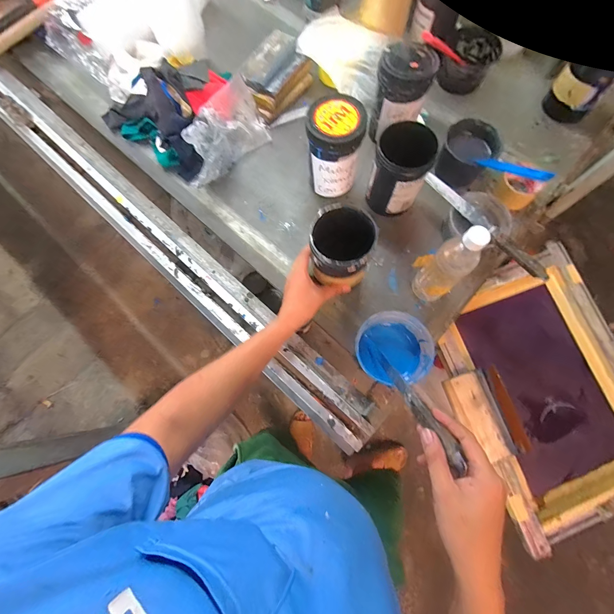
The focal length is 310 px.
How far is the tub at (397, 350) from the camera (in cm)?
55.6
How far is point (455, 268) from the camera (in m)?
0.498
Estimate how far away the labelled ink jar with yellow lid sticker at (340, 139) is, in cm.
62.2
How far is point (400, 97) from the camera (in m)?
0.586
